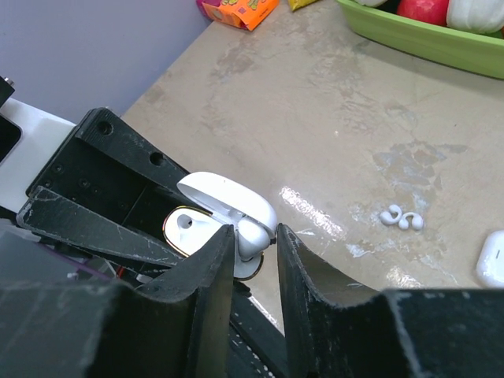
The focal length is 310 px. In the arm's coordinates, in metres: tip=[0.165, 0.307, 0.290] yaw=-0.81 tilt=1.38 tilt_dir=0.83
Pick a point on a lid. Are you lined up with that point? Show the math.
Lid: at (214, 192)
Where the gripper would land if lowered straight down: (255, 231)
Error right in the image: about -0.012 m
Error up in the image: about 0.013 m
Image right, in the arm's axes = (cos(yaw), sin(yaw)) = (cos(-0.81), sin(-0.81)) = (0.689, -0.724)
Image up, in the arm's axes = (-sin(yaw), cos(yaw)) = (0.724, 0.689)
Move = error right * image right + error up * image up = -0.012 * (0.689, -0.724) + 0.013 * (0.724, 0.689) = (0.001, 0.018) m
New position = tip + move = (0.165, 0.307) + (0.001, 0.018) = (0.166, 0.325) m
Distance to move = sqrt(0.001^2 + 0.018^2) = 0.018 m
Lined up (within 0.02 m)? 0.018 < 0.02, so yes
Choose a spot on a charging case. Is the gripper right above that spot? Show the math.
Charging case: at (230, 202)
Where the gripper would land if lowered straight down: (255, 231)
Error right in the image: about -0.005 m
Error up in the image: about 0.008 m
Image right, in the arm's axes = (cos(yaw), sin(yaw)) = (cos(-0.81), sin(-0.81)) = (0.689, -0.724)
Image up, in the arm's axes = (-sin(yaw), cos(yaw)) = (0.724, 0.689)
Move = error right * image right + error up * image up = -0.005 * (0.689, -0.724) + 0.008 * (0.724, 0.689) = (0.002, 0.009) m
New position = tip + move = (0.165, 0.307) + (0.002, 0.009) = (0.167, 0.316) m
Distance to move = sqrt(0.002^2 + 0.009^2) = 0.009 m
Lined up (within 0.02 m)? 0.009 < 0.02, so yes
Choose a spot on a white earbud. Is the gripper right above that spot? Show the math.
White earbud: at (390, 216)
Where the gripper would land if lowered straight down: (255, 231)
Error right in the image: about 0.085 m
Error up in the image: about 0.101 m
Image right, in the arm's axes = (cos(yaw), sin(yaw)) = (cos(-0.81), sin(-0.81)) = (0.689, -0.724)
Image up, in the arm's axes = (-sin(yaw), cos(yaw)) = (0.724, 0.689)
Move = error right * image right + error up * image up = 0.085 * (0.689, -0.724) + 0.101 * (0.724, 0.689) = (0.132, 0.008) m
New position = tip + move = (0.165, 0.307) + (0.132, 0.008) = (0.297, 0.315) m
Distance to move = sqrt(0.132^2 + 0.008^2) = 0.132 m
Lined up (within 0.02 m)? 0.132 >= 0.02, so no
